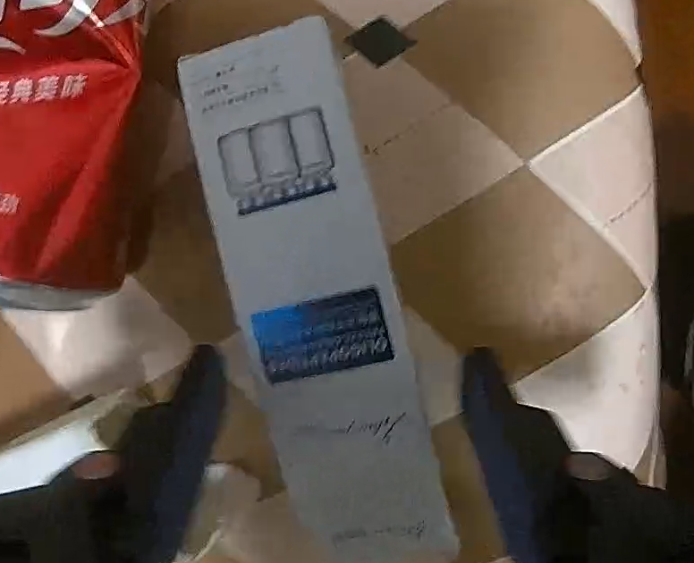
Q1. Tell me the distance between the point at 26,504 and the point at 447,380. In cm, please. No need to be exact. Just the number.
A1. 10

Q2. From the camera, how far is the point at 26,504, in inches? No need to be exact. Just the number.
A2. 3

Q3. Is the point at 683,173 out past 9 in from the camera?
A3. Yes

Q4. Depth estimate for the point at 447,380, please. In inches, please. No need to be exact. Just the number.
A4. 6

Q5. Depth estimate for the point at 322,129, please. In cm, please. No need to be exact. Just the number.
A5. 10

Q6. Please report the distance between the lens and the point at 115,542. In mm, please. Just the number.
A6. 66

